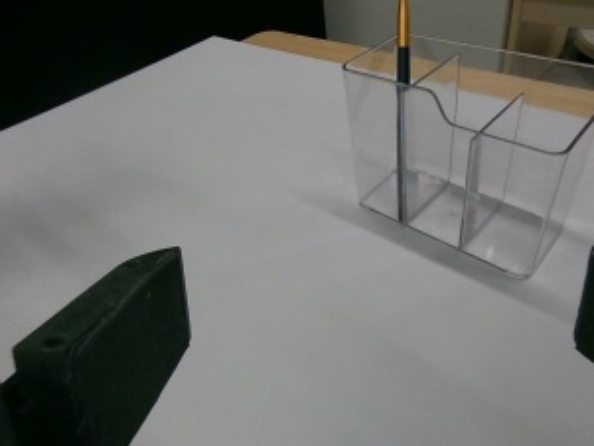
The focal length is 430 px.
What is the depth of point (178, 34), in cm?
123.1
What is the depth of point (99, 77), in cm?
110.0
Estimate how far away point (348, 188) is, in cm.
32.0
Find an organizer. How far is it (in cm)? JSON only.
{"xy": [472, 137], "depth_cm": 20.4}
